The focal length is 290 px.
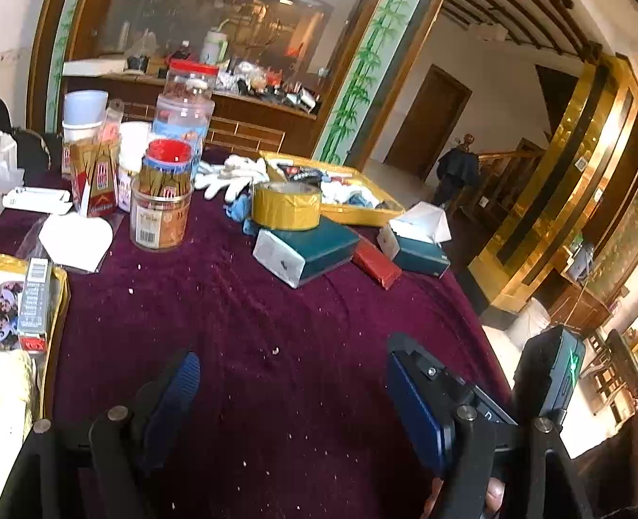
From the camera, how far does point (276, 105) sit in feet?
3.477

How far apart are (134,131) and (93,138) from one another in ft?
0.276

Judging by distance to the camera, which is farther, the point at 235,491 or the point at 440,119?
the point at 440,119

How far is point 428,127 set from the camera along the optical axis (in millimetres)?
4378

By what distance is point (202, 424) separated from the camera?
207 mm

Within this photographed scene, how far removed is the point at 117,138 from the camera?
312mm

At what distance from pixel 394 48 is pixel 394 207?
96.3 cm

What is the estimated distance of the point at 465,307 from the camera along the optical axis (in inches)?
22.08

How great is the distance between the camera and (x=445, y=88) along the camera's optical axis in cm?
395.5

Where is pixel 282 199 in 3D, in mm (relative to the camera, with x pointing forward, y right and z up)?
(385, -48, 81)

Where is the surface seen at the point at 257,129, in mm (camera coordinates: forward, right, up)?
(1097, -240, 530)

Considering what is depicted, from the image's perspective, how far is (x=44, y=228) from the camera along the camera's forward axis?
26.3 centimetres

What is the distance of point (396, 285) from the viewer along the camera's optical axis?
20.12 inches

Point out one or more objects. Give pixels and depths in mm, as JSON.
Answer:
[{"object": "blue rag", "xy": [243, 208], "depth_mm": 456}, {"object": "green tissue pack", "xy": [308, 250], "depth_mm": 383}, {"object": "bare purple cloth", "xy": [276, 314], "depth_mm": 346}, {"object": "yellow tray", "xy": [61, 298], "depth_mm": 198}, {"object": "yellow tape roll", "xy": [287, 206], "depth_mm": 389}]

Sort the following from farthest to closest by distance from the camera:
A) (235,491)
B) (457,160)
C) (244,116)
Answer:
1. (457,160)
2. (244,116)
3. (235,491)

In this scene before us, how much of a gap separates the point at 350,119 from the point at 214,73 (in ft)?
3.383

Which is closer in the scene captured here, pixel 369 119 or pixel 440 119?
pixel 369 119

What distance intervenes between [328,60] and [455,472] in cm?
142.4
